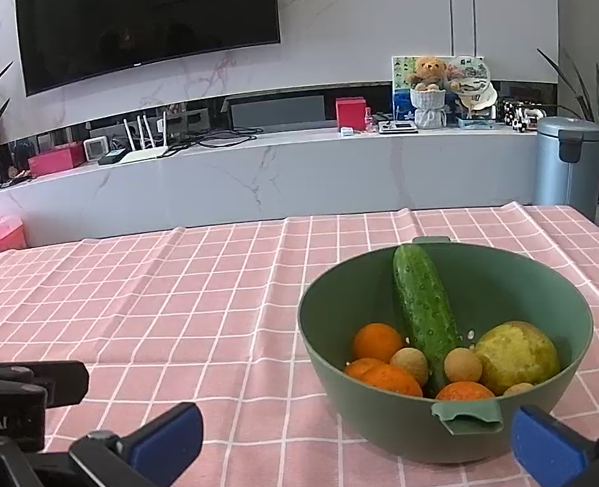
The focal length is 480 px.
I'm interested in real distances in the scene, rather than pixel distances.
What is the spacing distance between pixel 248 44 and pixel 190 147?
0.481 metres

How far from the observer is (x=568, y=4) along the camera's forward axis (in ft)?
5.620

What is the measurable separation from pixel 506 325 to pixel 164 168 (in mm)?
1757

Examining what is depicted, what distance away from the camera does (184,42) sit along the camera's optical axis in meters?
1.832

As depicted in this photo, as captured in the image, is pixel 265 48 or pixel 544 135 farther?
pixel 265 48

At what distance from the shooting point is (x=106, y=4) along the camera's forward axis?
177.1cm

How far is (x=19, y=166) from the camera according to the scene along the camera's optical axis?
2214mm

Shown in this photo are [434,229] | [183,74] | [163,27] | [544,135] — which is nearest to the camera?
[434,229]

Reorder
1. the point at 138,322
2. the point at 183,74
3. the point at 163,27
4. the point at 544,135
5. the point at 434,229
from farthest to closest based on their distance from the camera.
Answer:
the point at 183,74 → the point at 163,27 → the point at 544,135 → the point at 434,229 → the point at 138,322

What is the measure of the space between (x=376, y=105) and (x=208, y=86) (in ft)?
2.380

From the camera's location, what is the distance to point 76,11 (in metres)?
1.786

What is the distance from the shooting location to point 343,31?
6.112ft

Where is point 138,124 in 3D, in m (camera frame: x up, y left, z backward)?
(0.540, 0.728, -2.040)

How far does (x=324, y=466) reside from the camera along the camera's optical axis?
0.287 meters

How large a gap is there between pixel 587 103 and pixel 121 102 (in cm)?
203.4

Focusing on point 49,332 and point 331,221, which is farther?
point 331,221

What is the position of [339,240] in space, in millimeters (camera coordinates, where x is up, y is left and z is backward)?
(4, -51, -624)

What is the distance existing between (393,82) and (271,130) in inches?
22.08

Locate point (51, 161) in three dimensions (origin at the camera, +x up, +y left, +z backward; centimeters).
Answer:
(41.1, 118.9, -206.8)

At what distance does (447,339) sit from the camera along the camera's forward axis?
0.318 meters

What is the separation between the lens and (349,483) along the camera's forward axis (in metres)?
0.272

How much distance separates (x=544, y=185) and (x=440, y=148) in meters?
0.421

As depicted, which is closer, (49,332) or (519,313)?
(519,313)
